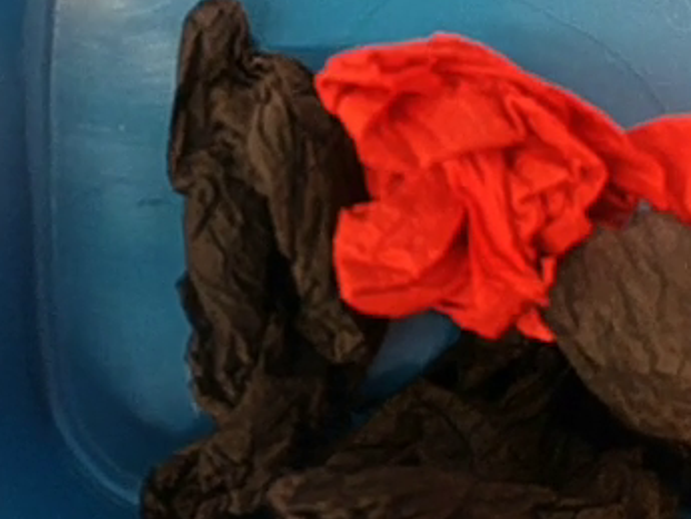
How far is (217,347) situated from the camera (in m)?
0.075

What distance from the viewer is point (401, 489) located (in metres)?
0.064

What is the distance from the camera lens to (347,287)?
7.0 centimetres

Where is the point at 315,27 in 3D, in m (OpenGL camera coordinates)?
(-0.005, 0.034, -0.095)

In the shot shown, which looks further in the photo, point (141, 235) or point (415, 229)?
point (141, 235)

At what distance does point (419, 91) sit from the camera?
69mm

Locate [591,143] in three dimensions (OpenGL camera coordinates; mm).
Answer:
(26, 13, -70)

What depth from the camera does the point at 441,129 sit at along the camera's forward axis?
6.8 cm

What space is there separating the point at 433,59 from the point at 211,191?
2.9cm

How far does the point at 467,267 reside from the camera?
69 mm

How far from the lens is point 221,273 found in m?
0.075

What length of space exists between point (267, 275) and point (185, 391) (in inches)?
0.95

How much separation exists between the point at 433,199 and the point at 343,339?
0.018m

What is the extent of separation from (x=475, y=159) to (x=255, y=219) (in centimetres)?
2.5

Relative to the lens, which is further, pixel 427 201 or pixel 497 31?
pixel 497 31

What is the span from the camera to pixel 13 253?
8.3 cm

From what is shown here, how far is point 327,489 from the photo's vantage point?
65 millimetres

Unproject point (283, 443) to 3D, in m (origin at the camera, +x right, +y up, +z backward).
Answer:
(-0.007, -0.020, -0.073)

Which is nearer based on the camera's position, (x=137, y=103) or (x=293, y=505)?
(x=293, y=505)

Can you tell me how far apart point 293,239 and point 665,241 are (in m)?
0.039

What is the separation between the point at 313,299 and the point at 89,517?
0.133 ft
